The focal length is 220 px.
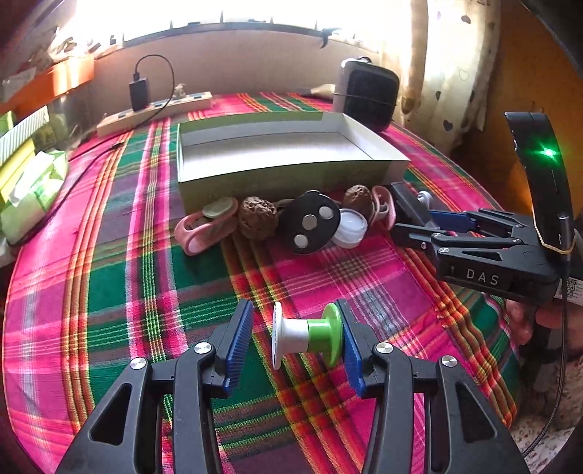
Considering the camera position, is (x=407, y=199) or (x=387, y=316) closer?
(x=387, y=316)

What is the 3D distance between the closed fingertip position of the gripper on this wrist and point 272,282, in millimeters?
21

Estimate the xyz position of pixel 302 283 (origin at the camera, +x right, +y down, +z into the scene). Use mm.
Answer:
(7, 23, 144)

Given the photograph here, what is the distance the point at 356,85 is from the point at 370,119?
0.231ft

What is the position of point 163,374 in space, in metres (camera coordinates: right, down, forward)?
(-0.047, 0.046, 0.063)

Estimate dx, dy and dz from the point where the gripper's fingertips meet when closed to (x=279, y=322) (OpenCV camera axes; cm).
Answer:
(-0.5, -0.2, -3.5)

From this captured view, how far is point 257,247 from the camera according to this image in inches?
6.24

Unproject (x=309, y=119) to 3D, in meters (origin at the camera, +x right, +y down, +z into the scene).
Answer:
(0.027, -0.186, 0.287)

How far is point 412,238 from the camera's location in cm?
15.3

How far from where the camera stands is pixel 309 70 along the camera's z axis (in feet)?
1.733

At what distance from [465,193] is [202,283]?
0.394 metres

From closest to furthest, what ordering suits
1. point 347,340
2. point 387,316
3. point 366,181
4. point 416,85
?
1. point 347,340
2. point 387,316
3. point 366,181
4. point 416,85

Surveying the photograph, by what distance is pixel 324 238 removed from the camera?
5.95 inches

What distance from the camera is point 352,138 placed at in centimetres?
29.6

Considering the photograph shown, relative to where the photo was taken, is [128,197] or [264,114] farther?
[264,114]

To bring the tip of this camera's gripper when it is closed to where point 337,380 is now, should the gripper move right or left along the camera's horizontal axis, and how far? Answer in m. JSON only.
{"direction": "right", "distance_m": 0.025}

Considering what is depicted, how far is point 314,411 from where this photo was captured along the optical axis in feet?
0.309

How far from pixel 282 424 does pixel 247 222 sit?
12.3cm

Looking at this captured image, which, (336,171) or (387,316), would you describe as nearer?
(387,316)

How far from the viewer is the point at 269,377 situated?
4.10 inches

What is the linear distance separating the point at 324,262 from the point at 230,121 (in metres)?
0.216

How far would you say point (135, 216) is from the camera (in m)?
0.164

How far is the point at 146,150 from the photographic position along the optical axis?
24.0 cm

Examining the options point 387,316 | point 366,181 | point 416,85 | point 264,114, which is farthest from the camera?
point 416,85

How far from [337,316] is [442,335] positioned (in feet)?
0.317

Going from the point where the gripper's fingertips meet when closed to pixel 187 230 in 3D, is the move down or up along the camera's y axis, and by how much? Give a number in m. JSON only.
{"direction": "up", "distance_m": 0.046}

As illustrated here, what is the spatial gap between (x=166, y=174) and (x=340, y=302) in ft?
0.703
